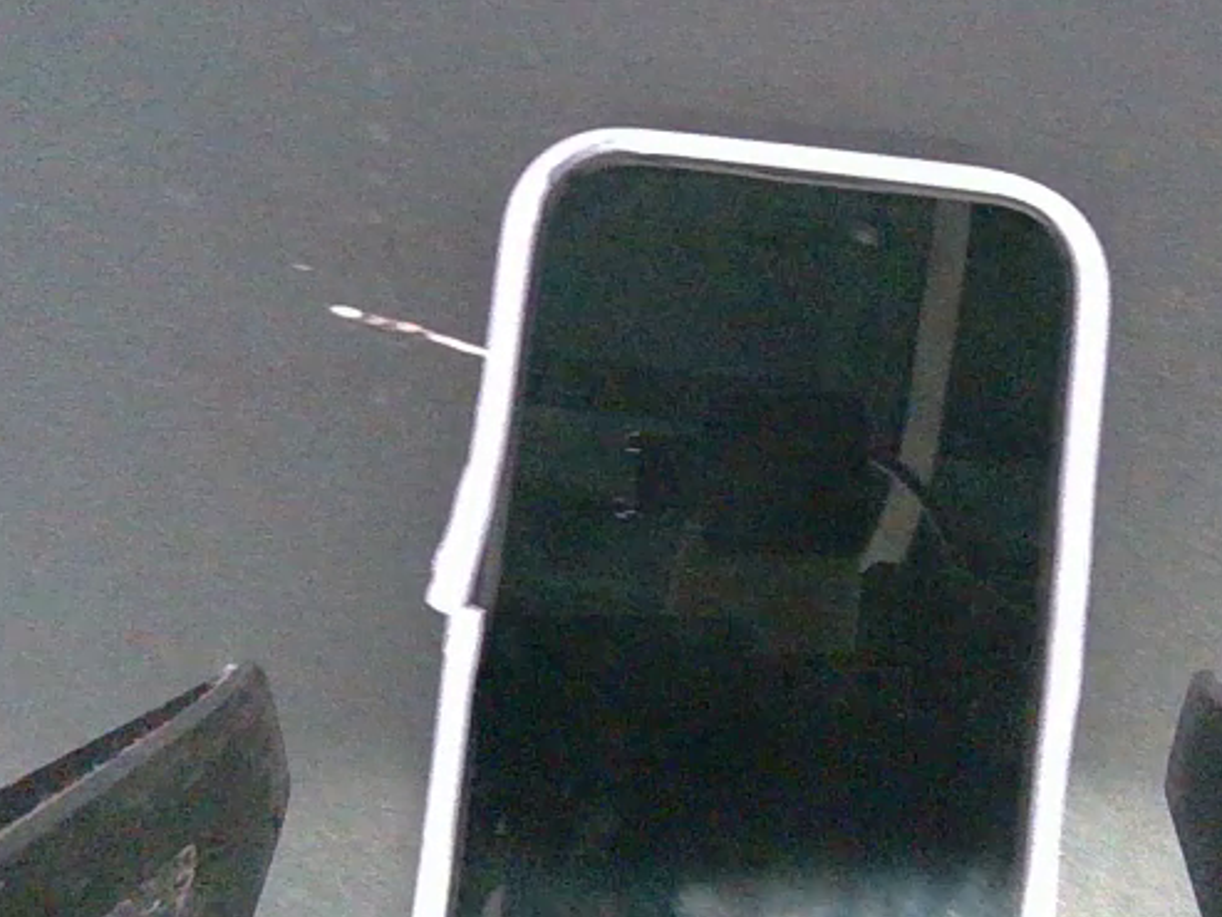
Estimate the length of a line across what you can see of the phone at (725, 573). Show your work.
Actual span ≈ 8.2 cm
Opposite edges: (440, 551), (1085, 602)
Span in pixels = √((1085 - 440)² + (602 - 551)²) = 647 px
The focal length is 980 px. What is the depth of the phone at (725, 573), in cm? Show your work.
Depth = focal length × actual span / span in pixels = 980 × 8.2 / 647 = 12.4 cm
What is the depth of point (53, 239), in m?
0.134
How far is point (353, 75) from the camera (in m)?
0.136
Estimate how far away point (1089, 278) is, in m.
0.126
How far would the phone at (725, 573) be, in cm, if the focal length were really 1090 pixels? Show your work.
Depth = focal length × actual span / span in pixels = 1090 × 8.2 / 647 = 13.8 cm
